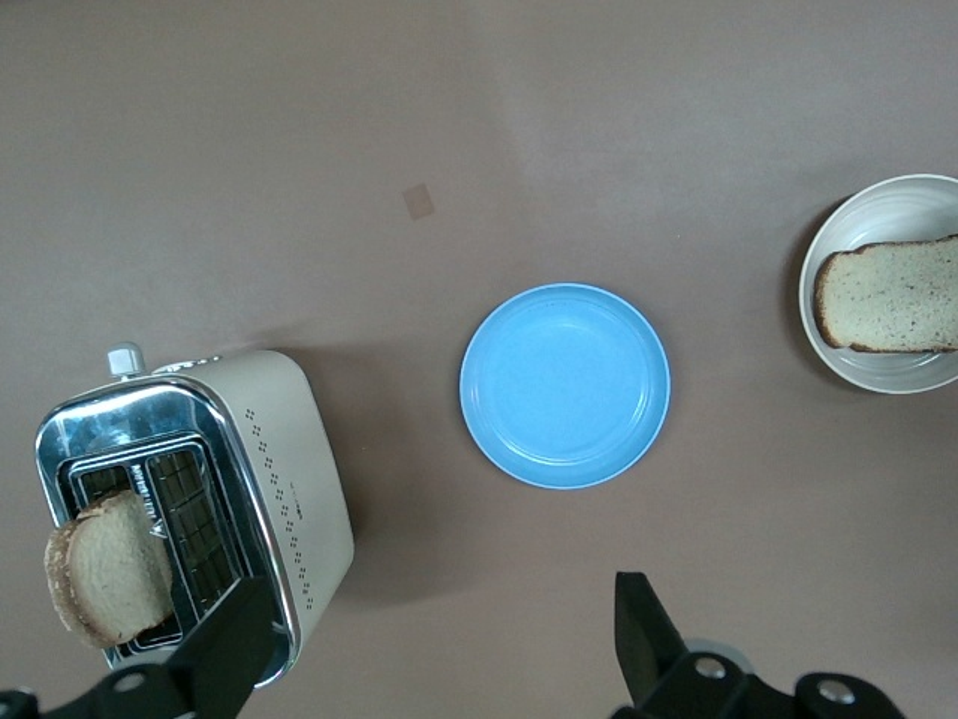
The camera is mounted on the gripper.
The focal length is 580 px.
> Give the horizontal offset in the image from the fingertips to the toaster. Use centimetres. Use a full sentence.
To line the gripper up with the toaster, it needs to move 17.6 cm to the left.
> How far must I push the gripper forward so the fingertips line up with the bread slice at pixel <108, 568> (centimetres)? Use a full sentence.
The along-axis distance from the fingertips to the bread slice at pixel <108, 568> works out to 22.6 cm.
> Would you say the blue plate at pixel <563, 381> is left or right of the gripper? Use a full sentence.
Relative to the end effector, the blue plate falls on the right.
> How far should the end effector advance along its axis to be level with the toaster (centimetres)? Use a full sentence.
The forward offset of the toaster from the gripper's fingertips along the gripper's axis is 24.0 cm.
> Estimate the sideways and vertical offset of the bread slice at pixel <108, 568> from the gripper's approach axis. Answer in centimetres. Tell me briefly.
It's 25.0 cm to the left and 9.8 cm down.
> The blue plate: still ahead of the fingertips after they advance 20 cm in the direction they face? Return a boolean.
True
